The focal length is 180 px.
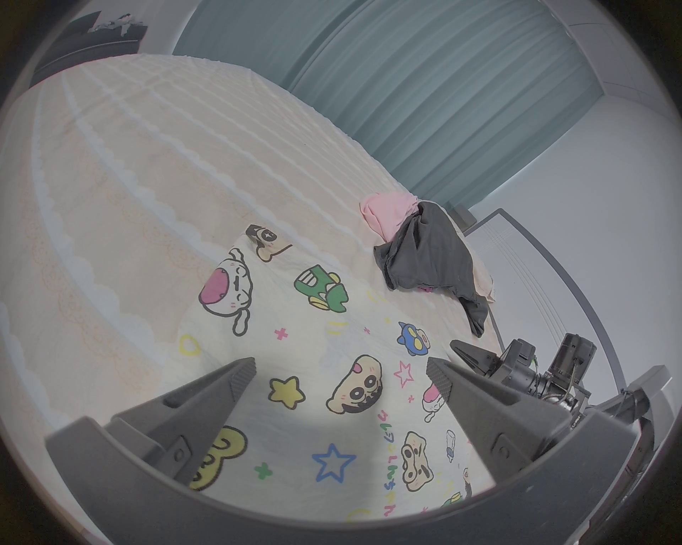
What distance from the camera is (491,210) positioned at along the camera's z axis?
112.0 cm

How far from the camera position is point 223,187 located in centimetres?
16.0

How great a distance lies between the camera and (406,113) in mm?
989

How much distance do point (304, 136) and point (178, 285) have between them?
48.6 cm

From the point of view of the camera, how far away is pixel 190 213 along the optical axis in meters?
0.123

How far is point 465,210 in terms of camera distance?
1.327 m

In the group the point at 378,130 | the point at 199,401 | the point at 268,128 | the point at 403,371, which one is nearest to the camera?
the point at 199,401

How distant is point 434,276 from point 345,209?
0.676 feet

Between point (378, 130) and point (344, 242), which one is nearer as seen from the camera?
point (344, 242)

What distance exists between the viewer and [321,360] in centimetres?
11.1

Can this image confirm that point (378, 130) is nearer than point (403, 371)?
No

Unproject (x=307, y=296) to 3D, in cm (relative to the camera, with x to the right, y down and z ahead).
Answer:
(-2.4, 1.7, 13.4)

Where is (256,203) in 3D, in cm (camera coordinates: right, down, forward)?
(-8.9, -7.4, 17.9)

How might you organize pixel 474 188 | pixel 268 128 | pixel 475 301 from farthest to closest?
pixel 474 188 > pixel 475 301 > pixel 268 128

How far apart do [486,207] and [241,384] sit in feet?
5.736

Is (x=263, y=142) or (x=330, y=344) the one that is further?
(x=263, y=142)

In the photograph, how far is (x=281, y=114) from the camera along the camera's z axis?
42.6cm

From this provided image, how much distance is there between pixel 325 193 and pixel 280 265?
0.201 meters

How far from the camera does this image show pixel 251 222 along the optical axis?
163 mm

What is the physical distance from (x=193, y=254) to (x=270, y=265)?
0.193 feet

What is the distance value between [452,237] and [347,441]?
1.556 feet

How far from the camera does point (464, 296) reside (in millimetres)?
426

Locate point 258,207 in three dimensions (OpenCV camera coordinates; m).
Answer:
(-0.086, -0.069, 0.177)
